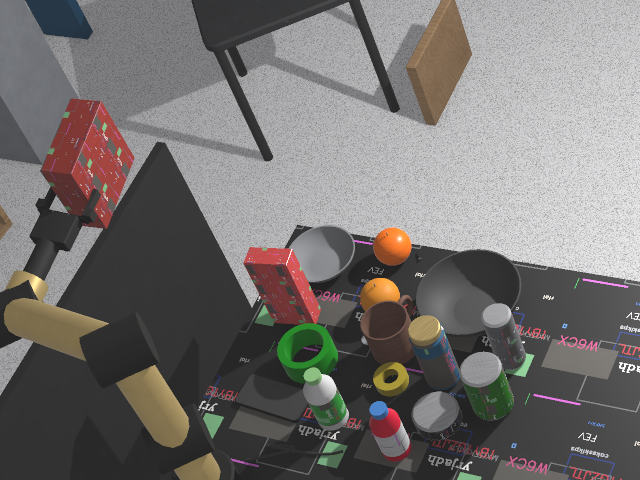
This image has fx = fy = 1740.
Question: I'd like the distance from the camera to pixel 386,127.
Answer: 15.8 feet.

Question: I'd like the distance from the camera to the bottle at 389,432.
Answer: 9.7 feet.

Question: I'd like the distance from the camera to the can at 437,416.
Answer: 9.9 feet.

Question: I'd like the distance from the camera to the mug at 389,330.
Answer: 10.6 feet.

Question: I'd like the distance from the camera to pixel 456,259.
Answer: 10.6 feet.

